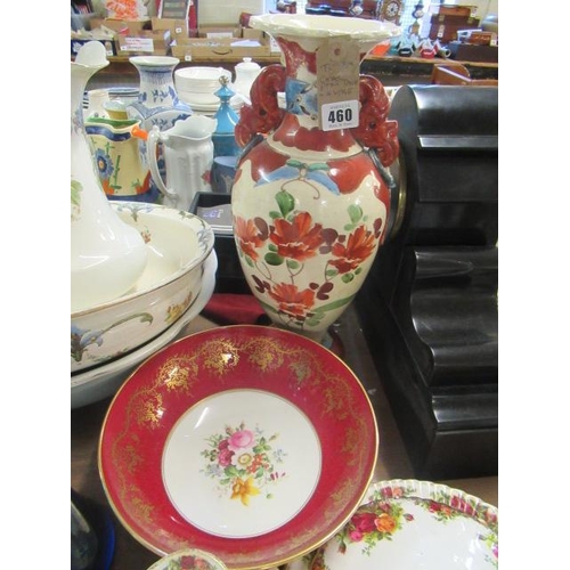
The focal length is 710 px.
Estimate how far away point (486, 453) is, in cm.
89.6
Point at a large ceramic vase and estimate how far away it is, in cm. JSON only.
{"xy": [314, 171], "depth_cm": 82.3}
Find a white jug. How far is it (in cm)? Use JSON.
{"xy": [182, 159], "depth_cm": 117.5}
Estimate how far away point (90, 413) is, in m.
0.95
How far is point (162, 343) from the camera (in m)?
0.88
